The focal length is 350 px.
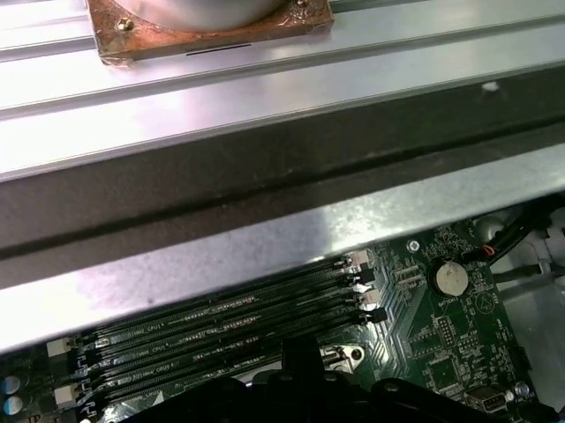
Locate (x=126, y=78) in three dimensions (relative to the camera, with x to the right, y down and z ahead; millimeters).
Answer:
(-98, -87, 221)

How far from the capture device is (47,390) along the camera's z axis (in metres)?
0.165

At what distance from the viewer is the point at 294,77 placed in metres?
0.238

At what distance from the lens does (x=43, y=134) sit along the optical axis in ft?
0.678

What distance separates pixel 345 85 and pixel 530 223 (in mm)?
152

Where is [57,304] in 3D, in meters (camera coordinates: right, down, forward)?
(-0.025, 0.010, 0.038)

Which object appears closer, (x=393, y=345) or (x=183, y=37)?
(x=393, y=345)

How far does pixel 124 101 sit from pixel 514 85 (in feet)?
0.718

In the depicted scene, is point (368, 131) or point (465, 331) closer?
point (368, 131)

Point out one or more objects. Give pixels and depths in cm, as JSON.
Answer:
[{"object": "green board", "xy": [424, 327], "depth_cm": 19.7}, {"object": "dark case wall", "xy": [264, 189], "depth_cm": 4.4}, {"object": "copper-coloured plate", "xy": [177, 40], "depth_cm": 22.2}]

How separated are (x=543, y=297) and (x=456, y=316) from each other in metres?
0.074

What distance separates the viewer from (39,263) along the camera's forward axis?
3.9 centimetres

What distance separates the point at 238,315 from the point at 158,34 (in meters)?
0.181

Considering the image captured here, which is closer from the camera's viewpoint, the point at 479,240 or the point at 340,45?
the point at 479,240

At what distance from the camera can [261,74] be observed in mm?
236

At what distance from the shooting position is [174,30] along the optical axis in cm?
22.3

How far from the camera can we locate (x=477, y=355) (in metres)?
0.198

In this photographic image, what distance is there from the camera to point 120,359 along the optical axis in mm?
169
